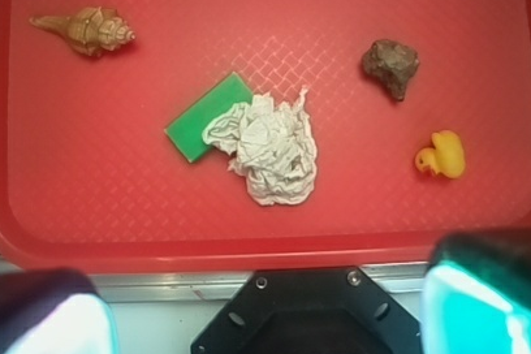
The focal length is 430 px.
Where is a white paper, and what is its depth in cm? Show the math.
Location: (266, 149)
Endpoints: (254, 95), (266, 205)
Span in pixels = sqrt((266 - 254)^2 + (205 - 95)^2) = 111 px
Actual span: about 7.3 cm
Distance = focal length * actual span / span in pixels = 430 * 7.3 / 111 = 28.3 cm
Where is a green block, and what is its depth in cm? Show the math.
Location: (206, 117)
Endpoints: (177, 149), (244, 82)
Span in pixels = sqrt((244 - 177)^2 + (149 - 82)^2) = 95 px
Actual span: about 6.2 cm
Distance = focal length * actual span / span in pixels = 430 * 6.2 / 95 = 28.1 cm
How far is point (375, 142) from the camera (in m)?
0.297
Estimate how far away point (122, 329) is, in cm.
28.1
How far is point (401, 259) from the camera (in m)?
0.277
